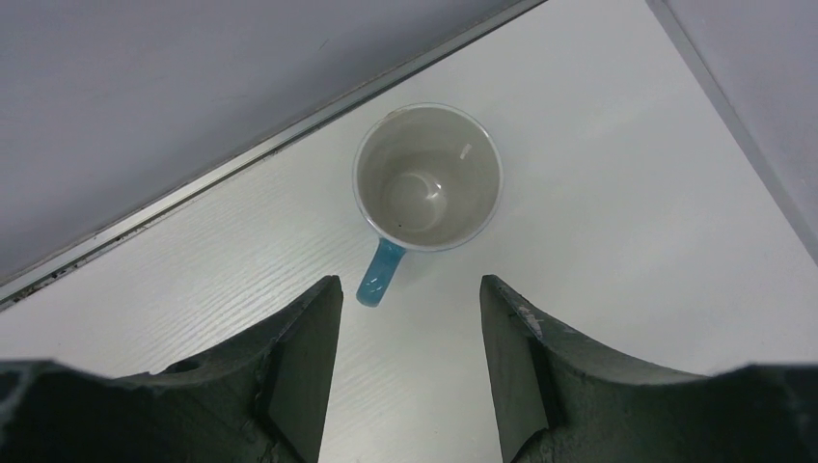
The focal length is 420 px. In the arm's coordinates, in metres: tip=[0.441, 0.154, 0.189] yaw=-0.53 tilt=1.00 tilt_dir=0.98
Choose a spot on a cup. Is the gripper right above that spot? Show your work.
Cup: pixel (427, 173)
Going straight down, the gripper lands at: (390, 284)
Error right in the picture ≈ 0.029 m
Error up in the picture ≈ 0.085 m
Picture right, in the arm's axes = (cos(yaw), sin(yaw)) = (cos(-0.53), sin(-0.53)) = (0.863, -0.506)
Picture up, in the arm's axes = (-sin(yaw), cos(yaw)) = (0.506, 0.863)
Move = error right × picture right + error up × picture up = 0.029 × (0.863, -0.506) + 0.085 × (0.506, 0.863) = (0.068, 0.059) m
Target = tip + move = (0.441, 0.154) + (0.068, 0.059) = (0.509, 0.213) m
Distance to move = √(0.068² + 0.059²) = 0.090 m
Lined up (within 0.02 m)? 0.090 ≥ 0.02, so no
